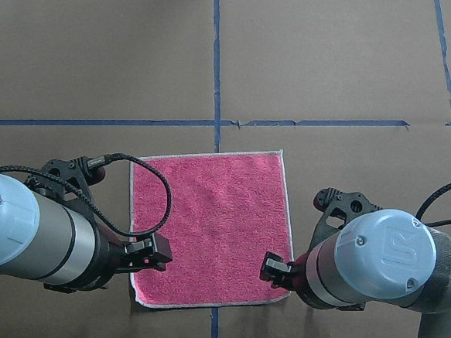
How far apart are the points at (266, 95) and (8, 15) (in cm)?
48.4
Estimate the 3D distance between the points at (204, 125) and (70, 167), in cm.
35.2
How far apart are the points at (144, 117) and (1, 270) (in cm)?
49.4
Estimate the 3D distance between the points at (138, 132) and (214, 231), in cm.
21.4
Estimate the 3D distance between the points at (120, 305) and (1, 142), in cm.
33.7
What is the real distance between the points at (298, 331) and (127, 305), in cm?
25.3
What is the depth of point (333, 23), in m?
0.972
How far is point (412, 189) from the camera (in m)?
0.860
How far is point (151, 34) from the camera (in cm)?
96.2
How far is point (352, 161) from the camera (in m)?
0.877
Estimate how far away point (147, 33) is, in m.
0.963
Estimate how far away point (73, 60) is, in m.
0.938
